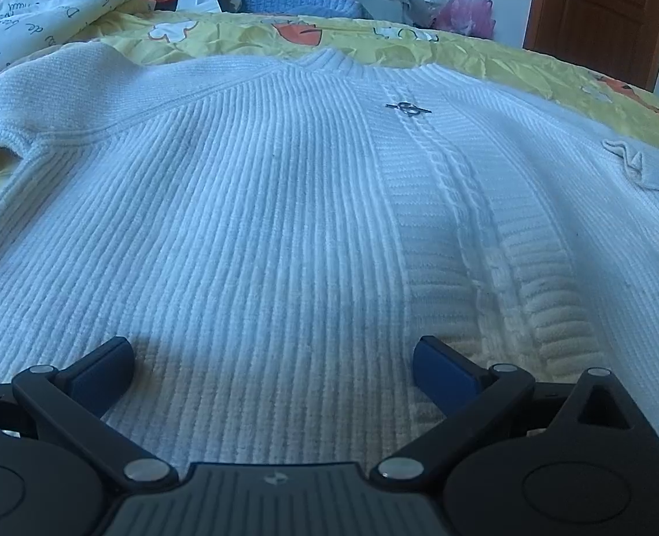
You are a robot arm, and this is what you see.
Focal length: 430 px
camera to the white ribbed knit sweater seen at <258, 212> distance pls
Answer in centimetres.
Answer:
Approximately 19.5 cm.
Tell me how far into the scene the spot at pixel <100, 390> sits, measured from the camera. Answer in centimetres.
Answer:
Approximately 10.6 cm.
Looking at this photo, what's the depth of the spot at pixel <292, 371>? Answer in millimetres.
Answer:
Approximately 142 mm.
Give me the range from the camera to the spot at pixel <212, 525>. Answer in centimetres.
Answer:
Approximately 5.0 cm.
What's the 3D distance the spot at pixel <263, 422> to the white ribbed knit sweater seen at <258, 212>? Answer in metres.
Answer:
Approximately 0.100 m.
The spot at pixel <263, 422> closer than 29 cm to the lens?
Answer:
Yes.
